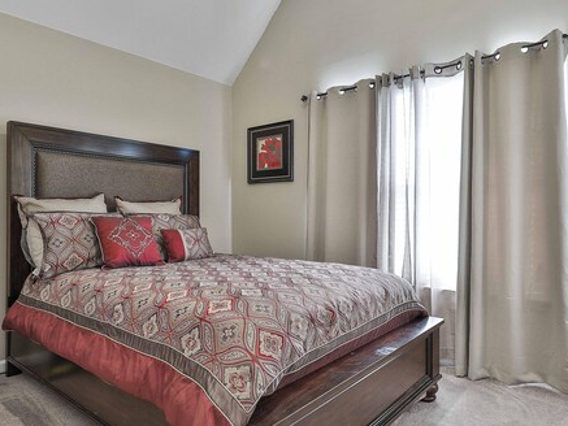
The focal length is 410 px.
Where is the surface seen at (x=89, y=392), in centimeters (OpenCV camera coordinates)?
(-95, 88, 194)

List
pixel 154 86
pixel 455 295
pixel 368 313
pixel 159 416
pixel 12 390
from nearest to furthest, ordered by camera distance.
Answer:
pixel 159 416 < pixel 368 313 < pixel 12 390 < pixel 455 295 < pixel 154 86

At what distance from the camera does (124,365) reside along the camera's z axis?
5.51 ft

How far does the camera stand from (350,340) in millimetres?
1878

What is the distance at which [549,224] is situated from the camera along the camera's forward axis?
2.62 meters

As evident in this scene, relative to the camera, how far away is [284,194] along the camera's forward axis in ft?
13.3

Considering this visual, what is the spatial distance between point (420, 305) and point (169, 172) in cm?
244

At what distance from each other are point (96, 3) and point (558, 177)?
11.3 ft

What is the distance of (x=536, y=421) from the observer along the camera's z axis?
2253 millimetres

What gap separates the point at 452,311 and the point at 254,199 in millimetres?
2124

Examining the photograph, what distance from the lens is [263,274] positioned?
2293mm

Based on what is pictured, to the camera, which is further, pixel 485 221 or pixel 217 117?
pixel 217 117

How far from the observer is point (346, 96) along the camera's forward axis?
356 centimetres

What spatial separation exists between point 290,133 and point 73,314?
101 inches

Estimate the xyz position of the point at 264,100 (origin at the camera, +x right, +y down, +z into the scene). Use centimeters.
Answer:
(-21, -115, 423)

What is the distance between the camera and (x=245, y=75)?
4.42m

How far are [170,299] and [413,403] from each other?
1450 millimetres

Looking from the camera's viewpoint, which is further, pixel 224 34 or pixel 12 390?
pixel 224 34

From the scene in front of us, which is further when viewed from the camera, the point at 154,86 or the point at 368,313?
the point at 154,86

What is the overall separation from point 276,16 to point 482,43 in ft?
6.74

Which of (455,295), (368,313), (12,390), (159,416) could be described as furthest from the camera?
(455,295)

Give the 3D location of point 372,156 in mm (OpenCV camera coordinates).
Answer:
(705, -457, 3396)

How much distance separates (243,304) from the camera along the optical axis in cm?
160
